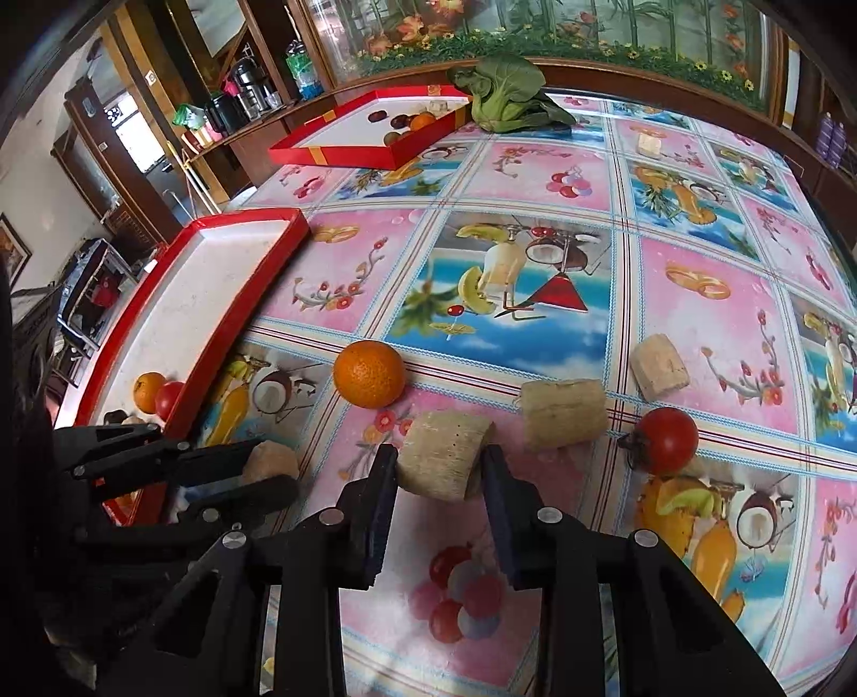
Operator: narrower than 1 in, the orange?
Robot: no
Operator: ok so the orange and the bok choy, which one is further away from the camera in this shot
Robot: the bok choy
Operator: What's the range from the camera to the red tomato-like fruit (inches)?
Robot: roughly 4.1 in
